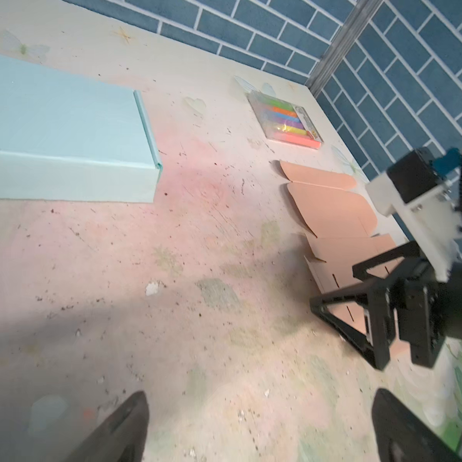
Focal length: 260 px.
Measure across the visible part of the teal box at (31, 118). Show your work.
Actual span ≈ 11.5 cm
Endpoints: (11, 198), (45, 67)
Span in pixels = √((45 - 11)² + (198 - 67)²) = 135 px
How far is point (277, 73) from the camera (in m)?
0.66
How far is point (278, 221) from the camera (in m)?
0.37
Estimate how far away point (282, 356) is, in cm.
26.8
